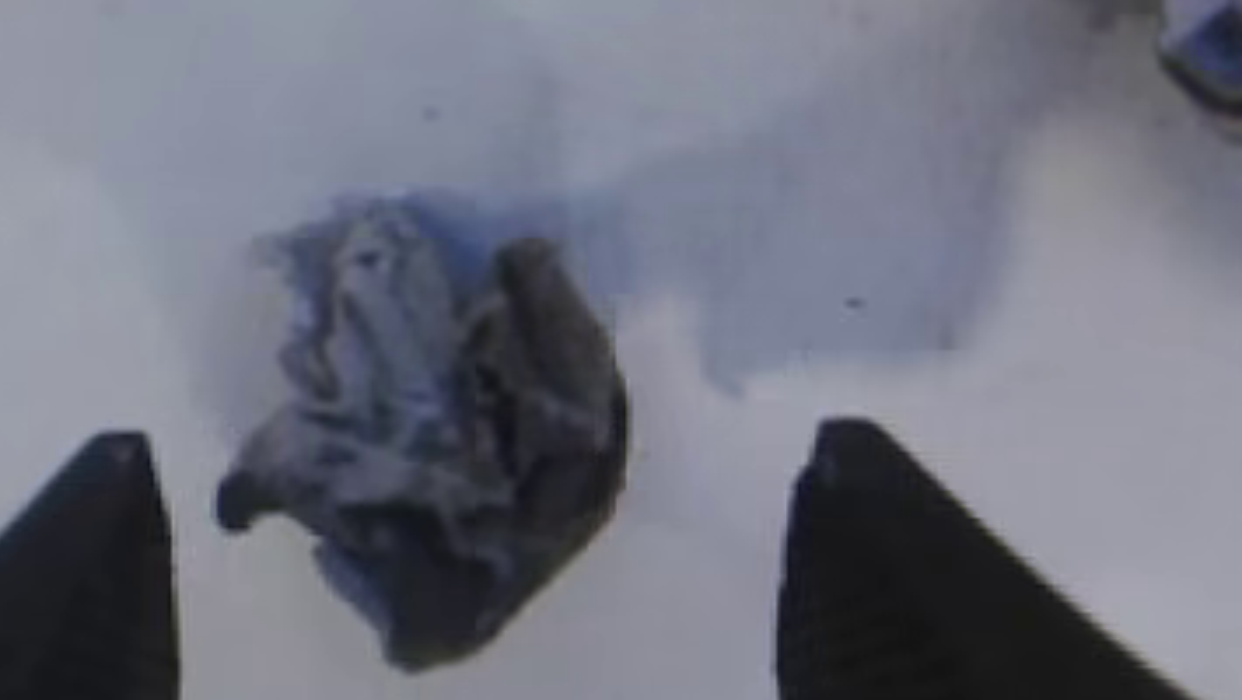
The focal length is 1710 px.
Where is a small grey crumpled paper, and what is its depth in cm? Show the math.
Pixel: (428, 418)
Endpoints: (278, 406), (623, 481)
Span in the image = √((623 - 278)² + (481 - 406)²) = 353 px
Real span ≈ 2.7 cm
Distance from the camera = focal length × real span / span in the image = 1710 × 2.7 / 353 = 13.1 cm
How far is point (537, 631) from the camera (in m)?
0.153
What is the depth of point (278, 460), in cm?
11.8
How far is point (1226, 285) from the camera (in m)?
0.145
